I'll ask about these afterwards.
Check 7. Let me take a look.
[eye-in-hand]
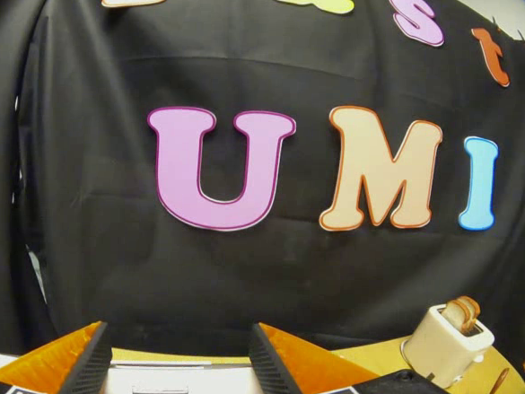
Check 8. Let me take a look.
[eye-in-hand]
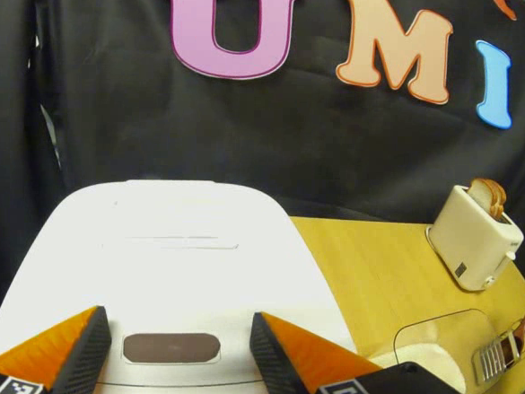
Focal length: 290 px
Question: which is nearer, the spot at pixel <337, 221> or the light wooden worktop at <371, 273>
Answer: light wooden worktop at <371, 273>

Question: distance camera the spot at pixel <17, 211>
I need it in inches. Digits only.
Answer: 18.2

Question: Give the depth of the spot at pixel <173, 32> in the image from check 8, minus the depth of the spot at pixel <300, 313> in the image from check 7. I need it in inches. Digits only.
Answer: -6.8

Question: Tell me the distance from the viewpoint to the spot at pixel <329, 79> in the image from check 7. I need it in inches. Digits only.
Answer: 21.8

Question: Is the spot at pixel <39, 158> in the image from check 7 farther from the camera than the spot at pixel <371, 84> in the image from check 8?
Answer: Nope

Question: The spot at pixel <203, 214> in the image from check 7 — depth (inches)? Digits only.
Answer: 23.0

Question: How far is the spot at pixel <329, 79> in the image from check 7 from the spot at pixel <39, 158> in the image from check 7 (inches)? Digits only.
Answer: 25.4

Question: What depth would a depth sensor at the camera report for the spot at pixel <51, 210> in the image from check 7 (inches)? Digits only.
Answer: 19.3

